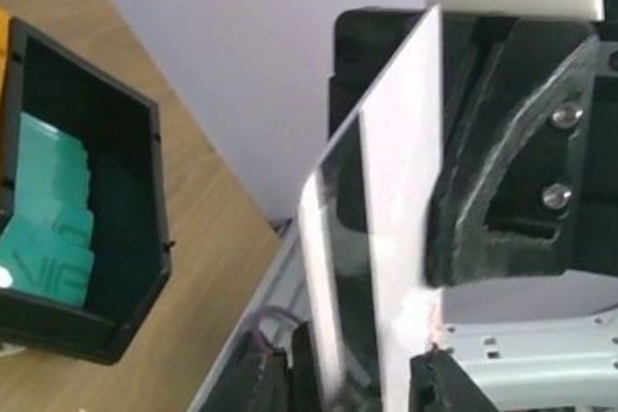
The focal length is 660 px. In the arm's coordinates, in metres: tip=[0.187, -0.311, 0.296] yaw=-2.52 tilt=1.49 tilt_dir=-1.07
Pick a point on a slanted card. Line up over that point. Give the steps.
Slanted card: at (387, 200)
Spot straight below the gripper: (347, 391)
Offset right in the picture ≈ -0.019 m, after correcting for the viewing angle (in raw pixels, the point is right of the landing spot)
Offset up in the picture ≈ 0.011 m
Picture right, in the arm's axes = (cos(yaw), sin(yaw)) = (cos(-2.52), sin(-2.52)) = (-0.813, -0.582)
Picture up, in the arm's axes = (-sin(yaw), cos(yaw)) = (0.582, -0.813)
Move = offset right × picture right + offset up × picture up = -0.019 × (-0.813, -0.582) + 0.011 × (0.582, -0.813) = (0.022, 0.002) m
Target = tip + move = (0.187, -0.311) + (0.022, 0.002) = (0.209, -0.309) m
Distance to move = √(0.022² + 0.002²) = 0.022 m
Lined up before moving (within 0.02 m)? 0.022 ≥ 0.02, so no
